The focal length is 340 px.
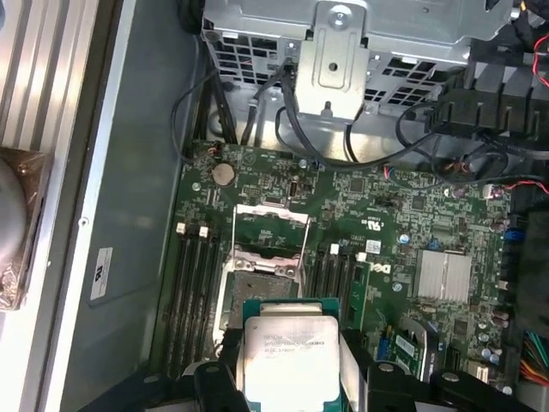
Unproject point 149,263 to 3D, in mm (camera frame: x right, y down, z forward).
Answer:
(-101, 44, 279)

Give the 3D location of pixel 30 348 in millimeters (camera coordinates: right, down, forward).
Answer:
(-115, 66, 160)

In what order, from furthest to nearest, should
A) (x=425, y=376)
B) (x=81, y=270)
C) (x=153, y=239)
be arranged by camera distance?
(x=153, y=239), (x=425, y=376), (x=81, y=270)

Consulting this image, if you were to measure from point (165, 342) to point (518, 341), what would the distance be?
1.000 feet

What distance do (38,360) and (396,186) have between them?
0.946ft

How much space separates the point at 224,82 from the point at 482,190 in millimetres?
265

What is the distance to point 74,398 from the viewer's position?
19.7cm

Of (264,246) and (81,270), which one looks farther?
(264,246)

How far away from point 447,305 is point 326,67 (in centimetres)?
23.1

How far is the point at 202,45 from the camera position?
31.7 cm

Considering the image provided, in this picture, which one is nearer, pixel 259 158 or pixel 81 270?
pixel 81 270

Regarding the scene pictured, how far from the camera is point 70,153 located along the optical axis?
0.545 feet

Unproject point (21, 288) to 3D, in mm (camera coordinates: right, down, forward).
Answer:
(-247, 78, 331)

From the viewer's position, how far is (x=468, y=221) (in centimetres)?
31.0

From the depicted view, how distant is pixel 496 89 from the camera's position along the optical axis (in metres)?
0.242

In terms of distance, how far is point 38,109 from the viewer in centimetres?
34.9

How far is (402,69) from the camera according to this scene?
0.259 meters

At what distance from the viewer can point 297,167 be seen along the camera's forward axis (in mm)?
316

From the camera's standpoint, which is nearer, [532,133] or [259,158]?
[532,133]

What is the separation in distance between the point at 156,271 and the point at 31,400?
0.472 feet

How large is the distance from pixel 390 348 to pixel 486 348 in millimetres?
93

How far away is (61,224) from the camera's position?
0.165 metres

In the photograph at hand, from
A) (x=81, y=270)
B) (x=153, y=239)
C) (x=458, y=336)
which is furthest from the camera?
(x=458, y=336)
